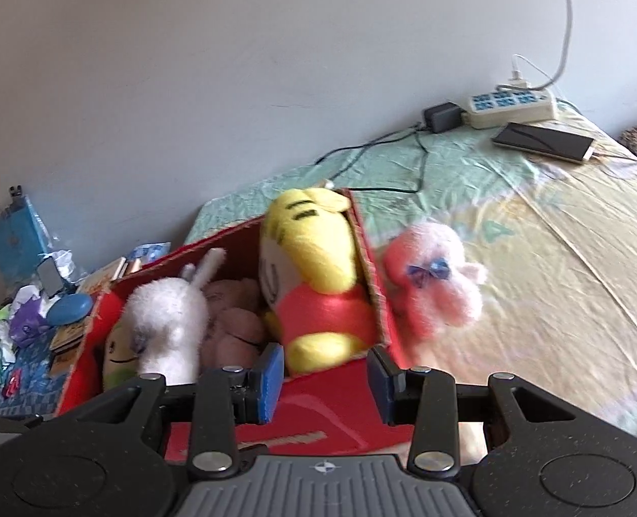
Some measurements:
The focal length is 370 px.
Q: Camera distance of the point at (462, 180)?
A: That's 508 millimetres.
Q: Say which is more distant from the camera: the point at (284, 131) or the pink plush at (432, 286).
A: My answer is the point at (284, 131).
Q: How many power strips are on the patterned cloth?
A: Just one
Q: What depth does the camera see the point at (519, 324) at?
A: Approximately 311 millimetres.
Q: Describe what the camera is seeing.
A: A dark gripper with blue pads is in front of a red box holding several plush toys, including a large yellow one. A fluffy pink plush with a bow sits beside the box on a pale patterned cloth. Behind it are a power strip, a black adapter with a cable and a dark phone-like device, all against a plain wall.
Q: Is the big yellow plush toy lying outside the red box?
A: No, the yellow plush toy is inside the red box.
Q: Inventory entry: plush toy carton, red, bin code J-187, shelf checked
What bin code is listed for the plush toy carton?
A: J-187
